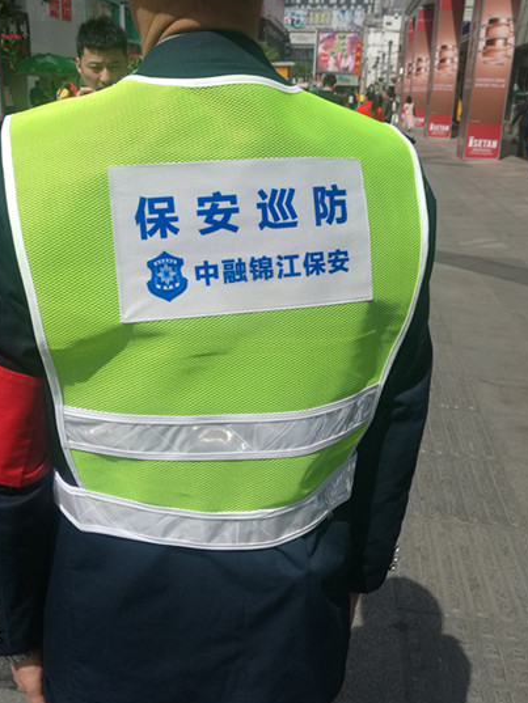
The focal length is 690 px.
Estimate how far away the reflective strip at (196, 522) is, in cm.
79.4
